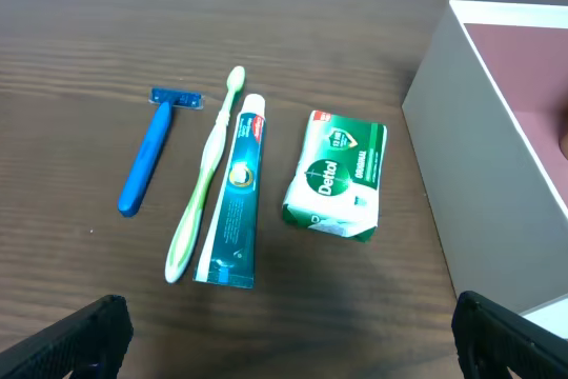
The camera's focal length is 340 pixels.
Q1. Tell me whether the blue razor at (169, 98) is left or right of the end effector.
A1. left

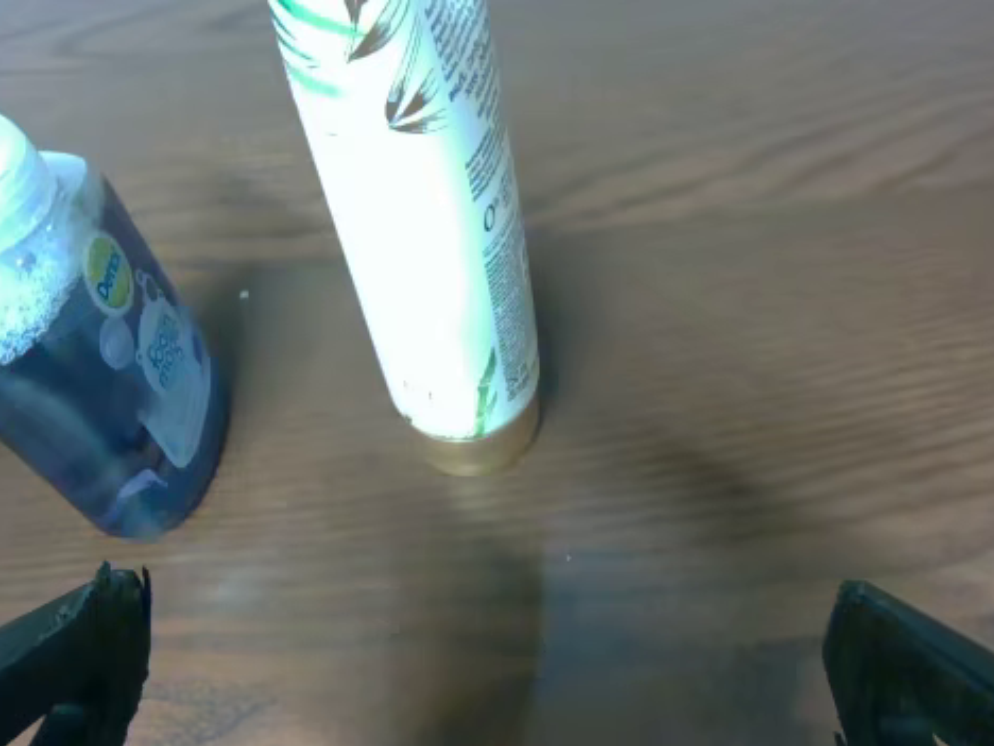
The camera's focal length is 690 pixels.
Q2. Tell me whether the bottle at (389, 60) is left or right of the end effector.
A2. left

